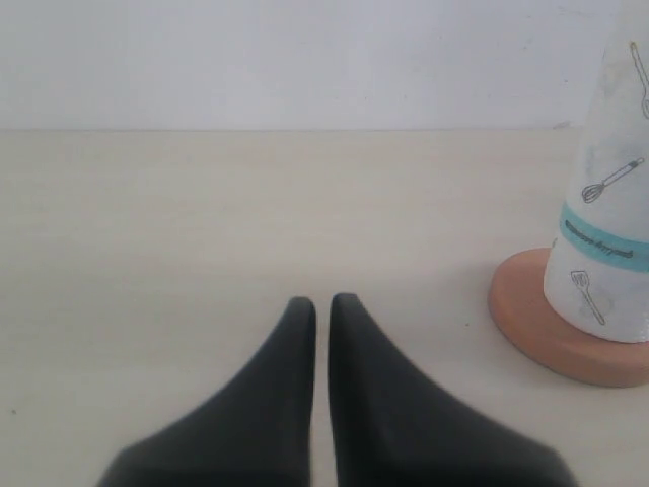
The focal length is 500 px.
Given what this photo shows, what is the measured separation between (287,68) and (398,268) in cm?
32.4

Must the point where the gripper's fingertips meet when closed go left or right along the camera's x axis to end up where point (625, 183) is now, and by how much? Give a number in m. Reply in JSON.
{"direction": "right", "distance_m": 0.159}

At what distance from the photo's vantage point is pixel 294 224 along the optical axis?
480mm

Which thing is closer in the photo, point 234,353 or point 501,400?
point 501,400

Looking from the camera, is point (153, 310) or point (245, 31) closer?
point (153, 310)

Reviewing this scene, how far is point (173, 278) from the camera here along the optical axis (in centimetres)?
41.0

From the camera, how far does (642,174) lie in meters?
0.260

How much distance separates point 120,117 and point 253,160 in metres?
0.200

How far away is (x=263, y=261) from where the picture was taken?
43.1 centimetres

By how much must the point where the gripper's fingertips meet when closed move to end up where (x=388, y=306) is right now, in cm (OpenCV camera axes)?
(5.0, 3.5, 26.5)

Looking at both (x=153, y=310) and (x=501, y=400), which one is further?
(x=153, y=310)

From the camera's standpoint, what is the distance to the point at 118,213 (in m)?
0.495

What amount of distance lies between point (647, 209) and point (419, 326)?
0.165 metres

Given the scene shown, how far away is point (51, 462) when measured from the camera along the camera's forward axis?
0.913 feet

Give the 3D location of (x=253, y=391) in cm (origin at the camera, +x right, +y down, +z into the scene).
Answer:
(-1.0, 2.5, 7.4)

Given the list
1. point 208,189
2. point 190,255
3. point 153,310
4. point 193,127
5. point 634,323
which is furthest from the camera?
point 193,127

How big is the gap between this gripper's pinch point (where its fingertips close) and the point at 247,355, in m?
0.237

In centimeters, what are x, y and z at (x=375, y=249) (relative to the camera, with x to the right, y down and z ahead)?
(4.8, 2.5, 44.8)

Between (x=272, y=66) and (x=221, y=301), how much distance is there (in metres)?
0.347

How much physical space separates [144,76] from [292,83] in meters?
0.184

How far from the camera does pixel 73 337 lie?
0.356 meters

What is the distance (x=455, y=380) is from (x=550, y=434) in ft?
0.197

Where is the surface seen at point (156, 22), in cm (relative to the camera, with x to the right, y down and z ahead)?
(-19.4, -23.1, 58.9)

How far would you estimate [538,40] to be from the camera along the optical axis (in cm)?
61.9

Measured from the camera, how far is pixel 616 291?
11.94 inches

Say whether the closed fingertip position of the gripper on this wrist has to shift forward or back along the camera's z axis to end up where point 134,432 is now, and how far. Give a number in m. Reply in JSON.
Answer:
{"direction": "forward", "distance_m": 0.174}

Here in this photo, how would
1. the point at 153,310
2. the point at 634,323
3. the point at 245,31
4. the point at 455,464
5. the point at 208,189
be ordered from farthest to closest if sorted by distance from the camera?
1. the point at 245,31
2. the point at 208,189
3. the point at 153,310
4. the point at 634,323
5. the point at 455,464
